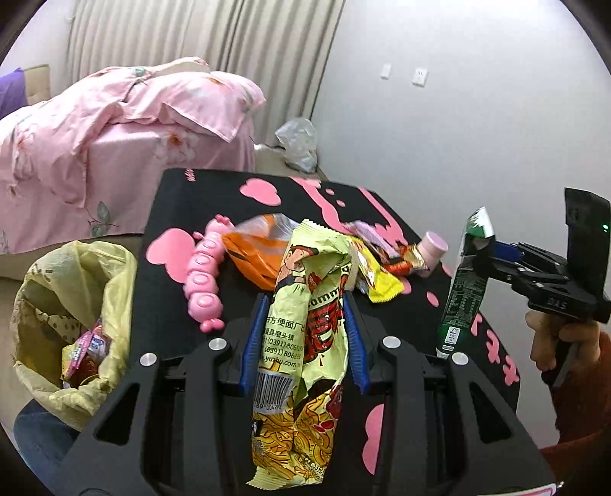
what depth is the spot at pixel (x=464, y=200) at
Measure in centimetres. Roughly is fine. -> About 70 cm.
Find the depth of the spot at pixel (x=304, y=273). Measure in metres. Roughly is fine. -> About 0.11 m.
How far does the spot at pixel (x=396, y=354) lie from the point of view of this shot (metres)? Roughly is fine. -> About 0.07 m.
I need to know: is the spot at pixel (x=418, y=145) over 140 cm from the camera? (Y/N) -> N.
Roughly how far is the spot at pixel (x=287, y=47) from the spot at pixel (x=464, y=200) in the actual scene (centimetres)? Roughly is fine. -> About 197 cm.
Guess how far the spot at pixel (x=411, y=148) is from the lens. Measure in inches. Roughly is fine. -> About 37 in.
